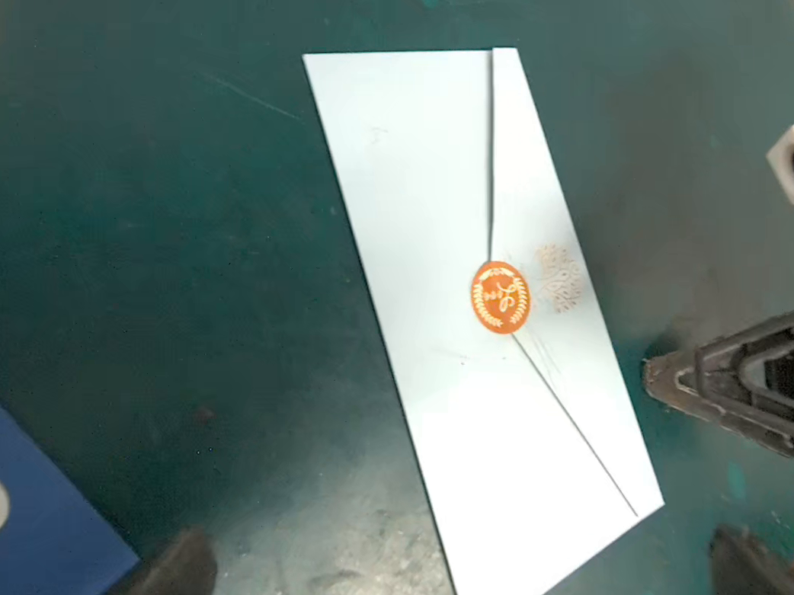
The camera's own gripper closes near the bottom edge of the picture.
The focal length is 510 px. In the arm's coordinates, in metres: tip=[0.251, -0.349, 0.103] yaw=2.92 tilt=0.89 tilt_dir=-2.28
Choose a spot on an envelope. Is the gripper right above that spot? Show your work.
Envelope: at (510, 385)
Where the gripper would land: (329, 503)
Offset right in the image ≈ 0.073 m
Offset up in the image ≈ 0.039 m
Image right, in the arm's axes = (cos(yaw), sin(yaw)) = (cos(2.92), sin(2.92)) = (-0.976, 0.220)
Image up, in the arm's axes = (-sin(yaw), cos(yaw)) = (-0.220, -0.976)
Move = offset right × image right + offset up × image up = 0.073 × (-0.976, 0.220) + 0.039 × (-0.220, -0.976) = (-0.080, -0.022) m
Goal = tip + move = (0.251, -0.349) + (-0.080, -0.022) = (0.171, -0.371) m
Length of the move = √((-0.080)² + (-0.022)²) = 0.083 m
Lined up (within 0.02 m)? 0.083 ≥ 0.02, so no
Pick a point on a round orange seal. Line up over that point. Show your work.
Round orange seal: at (500, 286)
Where the gripper would land: (329, 503)
Offset right in the image ≈ 0.070 m
Offset up in the image ≈ 0.078 m
Image right, in the arm's axes = (cos(yaw), sin(yaw)) = (cos(2.92), sin(2.92)) = (-0.976, 0.220)
Image up, in the arm's axes = (-sin(yaw), cos(yaw)) = (-0.220, -0.976)
Move = offset right × image right + offset up × image up = 0.070 × (-0.976, 0.220) + 0.078 × (-0.220, -0.976) = (-0.085, -0.061) m
Goal = tip + move = (0.251, -0.349) + (-0.085, -0.061) = (0.166, -0.410) m
Length of the move = √((-0.085)² + (-0.061)²) = 0.105 m
Lined up to begin with (within 0.02 m)? 0.105 ≥ 0.02, so no
